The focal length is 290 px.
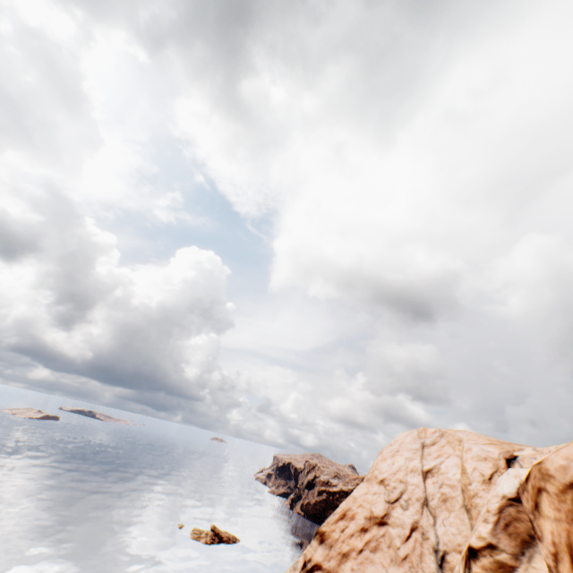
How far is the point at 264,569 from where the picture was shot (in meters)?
51.6

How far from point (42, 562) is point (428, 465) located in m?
54.1

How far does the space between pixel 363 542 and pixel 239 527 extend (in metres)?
45.7

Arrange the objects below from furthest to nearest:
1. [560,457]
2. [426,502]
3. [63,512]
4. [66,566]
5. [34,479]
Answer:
[34,479] > [63,512] > [66,566] > [426,502] > [560,457]

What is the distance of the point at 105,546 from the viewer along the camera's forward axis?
46.8 metres

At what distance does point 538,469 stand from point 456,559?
2607 cm

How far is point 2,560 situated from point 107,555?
1314 centimetres

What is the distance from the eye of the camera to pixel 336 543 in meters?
39.2

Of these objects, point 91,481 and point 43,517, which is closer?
point 43,517

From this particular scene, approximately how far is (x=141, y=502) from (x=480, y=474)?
251ft

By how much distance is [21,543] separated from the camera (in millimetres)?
42375

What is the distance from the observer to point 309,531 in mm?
78250

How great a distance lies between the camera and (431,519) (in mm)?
32906

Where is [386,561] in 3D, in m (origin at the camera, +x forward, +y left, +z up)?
(33.28, -11.60, -31.98)

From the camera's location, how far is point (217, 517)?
72.6 m

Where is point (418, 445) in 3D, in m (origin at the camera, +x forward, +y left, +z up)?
(42.44, -19.56, -23.54)

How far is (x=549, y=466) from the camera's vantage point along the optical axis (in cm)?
1079

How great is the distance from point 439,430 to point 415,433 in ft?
13.1

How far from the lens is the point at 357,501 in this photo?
137 feet

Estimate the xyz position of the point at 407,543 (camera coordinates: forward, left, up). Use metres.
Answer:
(33.12, -14.03, -29.66)

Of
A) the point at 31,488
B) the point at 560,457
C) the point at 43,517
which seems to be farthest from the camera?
the point at 31,488

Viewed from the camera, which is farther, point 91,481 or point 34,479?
point 91,481
